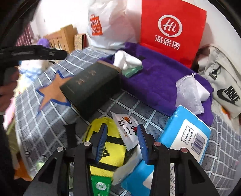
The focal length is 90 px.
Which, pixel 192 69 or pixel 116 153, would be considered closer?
pixel 116 153

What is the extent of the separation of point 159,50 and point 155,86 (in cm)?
17.2

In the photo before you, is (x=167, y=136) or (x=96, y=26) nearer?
(x=167, y=136)

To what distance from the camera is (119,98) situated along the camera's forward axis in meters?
0.22

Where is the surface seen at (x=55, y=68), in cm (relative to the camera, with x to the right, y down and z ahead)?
(-28.6, -14.8, 30.3)

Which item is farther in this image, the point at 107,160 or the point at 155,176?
the point at 107,160

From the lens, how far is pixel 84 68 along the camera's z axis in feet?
0.96

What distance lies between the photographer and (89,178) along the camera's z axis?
0.04 metres

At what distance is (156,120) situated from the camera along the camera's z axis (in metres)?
0.18

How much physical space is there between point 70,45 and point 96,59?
2.121ft

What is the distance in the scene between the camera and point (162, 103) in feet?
0.56

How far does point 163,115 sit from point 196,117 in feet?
0.26

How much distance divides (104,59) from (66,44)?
0.77 meters

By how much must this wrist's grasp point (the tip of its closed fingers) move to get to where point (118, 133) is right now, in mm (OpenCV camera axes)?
(-7, 14, 16)

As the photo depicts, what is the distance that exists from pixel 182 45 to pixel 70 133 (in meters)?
0.40

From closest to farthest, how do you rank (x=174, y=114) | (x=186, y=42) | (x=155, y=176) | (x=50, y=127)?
(x=155, y=176) → (x=174, y=114) → (x=50, y=127) → (x=186, y=42)

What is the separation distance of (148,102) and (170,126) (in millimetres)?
83

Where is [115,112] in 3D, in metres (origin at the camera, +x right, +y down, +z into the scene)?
(-0.015, 0.021, 0.195)

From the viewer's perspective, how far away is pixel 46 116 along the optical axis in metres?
0.18

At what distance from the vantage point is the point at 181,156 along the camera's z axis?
0.06 meters

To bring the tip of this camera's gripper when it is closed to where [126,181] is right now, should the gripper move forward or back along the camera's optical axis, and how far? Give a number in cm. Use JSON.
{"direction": "back", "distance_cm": 4.8}

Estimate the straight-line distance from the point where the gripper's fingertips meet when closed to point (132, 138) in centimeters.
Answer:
2.3

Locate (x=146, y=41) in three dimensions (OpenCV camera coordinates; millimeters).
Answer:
(95, -242, 301)

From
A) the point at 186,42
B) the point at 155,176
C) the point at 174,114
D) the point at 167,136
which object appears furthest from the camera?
the point at 186,42

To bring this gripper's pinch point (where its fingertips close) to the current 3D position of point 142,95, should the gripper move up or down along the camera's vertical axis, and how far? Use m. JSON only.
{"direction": "up", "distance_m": 0.051}

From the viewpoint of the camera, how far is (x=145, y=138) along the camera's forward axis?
8.6 centimetres

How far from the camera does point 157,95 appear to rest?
17.8 cm
